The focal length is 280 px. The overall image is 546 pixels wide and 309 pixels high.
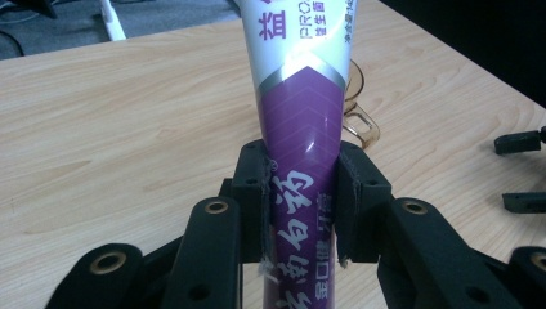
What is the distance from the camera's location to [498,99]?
40.7 cm

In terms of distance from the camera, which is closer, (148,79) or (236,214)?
(236,214)

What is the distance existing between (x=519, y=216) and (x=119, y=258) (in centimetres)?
37.0

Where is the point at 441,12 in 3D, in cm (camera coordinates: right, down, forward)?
(72.7, -61.8, 120.0)

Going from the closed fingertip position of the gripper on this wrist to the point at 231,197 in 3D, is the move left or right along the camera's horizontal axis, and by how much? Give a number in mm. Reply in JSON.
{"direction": "left", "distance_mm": 21}

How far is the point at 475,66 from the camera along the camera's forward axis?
45.7 centimetres

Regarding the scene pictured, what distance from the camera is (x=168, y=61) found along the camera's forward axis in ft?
1.21

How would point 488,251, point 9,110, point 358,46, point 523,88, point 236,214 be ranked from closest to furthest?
1. point 236,214
2. point 488,251
3. point 9,110
4. point 358,46
5. point 523,88

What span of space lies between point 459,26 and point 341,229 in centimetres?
141.6

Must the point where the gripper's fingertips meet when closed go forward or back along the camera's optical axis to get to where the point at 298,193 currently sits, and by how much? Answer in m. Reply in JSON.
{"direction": "back", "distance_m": 0.024}

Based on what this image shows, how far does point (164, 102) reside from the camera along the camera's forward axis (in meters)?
0.32

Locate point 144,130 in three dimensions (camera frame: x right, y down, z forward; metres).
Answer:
(-0.135, -0.026, 0.295)

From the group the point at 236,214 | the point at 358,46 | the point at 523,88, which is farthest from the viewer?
the point at 523,88

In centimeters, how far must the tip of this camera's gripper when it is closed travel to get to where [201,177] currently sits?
17.5

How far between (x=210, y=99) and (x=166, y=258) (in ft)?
0.94

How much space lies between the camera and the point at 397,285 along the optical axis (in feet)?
0.23

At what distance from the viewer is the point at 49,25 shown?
1394 millimetres

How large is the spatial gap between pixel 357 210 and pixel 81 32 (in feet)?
5.75

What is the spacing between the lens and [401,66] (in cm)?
42.8

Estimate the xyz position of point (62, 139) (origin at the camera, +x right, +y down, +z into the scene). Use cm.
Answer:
(-21.0, -1.5, 27.6)

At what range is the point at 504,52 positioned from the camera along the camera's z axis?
104.1 cm

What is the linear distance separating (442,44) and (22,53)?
1640mm

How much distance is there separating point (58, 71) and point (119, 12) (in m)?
1.51

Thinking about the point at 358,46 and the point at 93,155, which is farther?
the point at 358,46

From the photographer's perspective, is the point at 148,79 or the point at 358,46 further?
the point at 358,46

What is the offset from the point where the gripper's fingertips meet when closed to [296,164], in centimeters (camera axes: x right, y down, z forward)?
(-0.2, -0.5, -2.6)

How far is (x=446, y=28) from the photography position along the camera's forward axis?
119.9 cm
